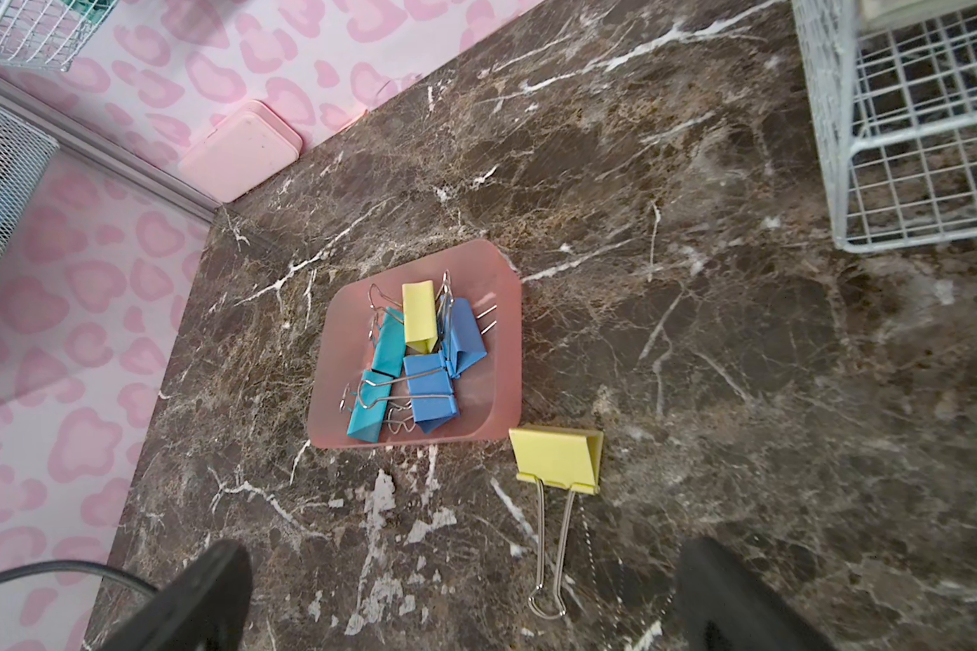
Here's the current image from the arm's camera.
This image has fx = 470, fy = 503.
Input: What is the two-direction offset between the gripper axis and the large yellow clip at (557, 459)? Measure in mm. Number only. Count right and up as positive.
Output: (57, -112)
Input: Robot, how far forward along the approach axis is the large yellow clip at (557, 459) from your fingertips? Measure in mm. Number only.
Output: 144
